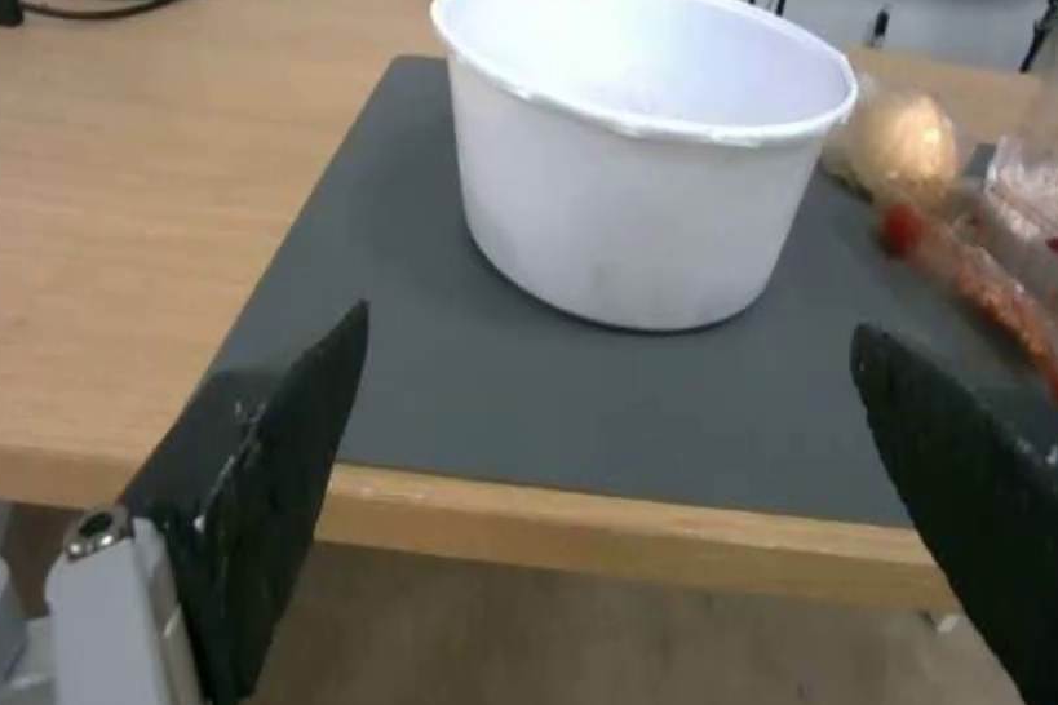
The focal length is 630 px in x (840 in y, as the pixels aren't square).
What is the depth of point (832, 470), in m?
0.27
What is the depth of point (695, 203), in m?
0.29
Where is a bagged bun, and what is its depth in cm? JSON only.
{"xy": [902, 141], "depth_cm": 44.7}
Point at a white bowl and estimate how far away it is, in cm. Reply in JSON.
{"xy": [642, 134], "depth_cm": 26.2}
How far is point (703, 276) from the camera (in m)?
0.31
